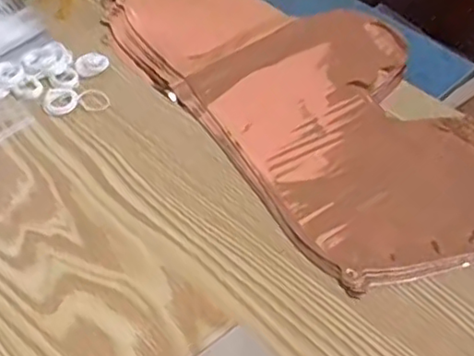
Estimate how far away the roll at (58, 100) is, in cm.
52.1
